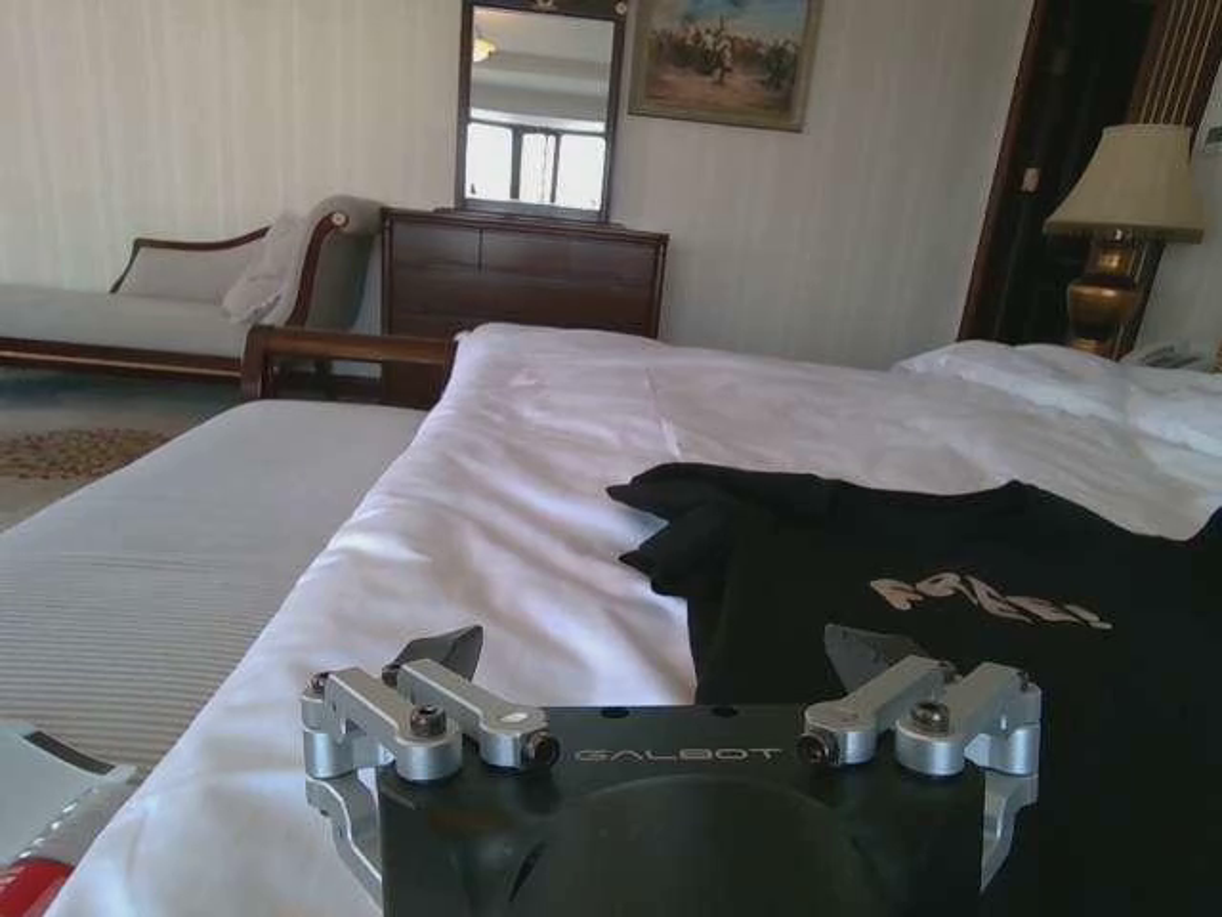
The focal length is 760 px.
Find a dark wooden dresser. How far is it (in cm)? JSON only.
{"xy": [461, 272], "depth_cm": 304.1}
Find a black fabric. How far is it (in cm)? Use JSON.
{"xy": [1007, 574], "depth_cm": 60.3}
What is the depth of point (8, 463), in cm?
226.5
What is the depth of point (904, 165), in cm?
349.0
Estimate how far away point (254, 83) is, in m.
3.221
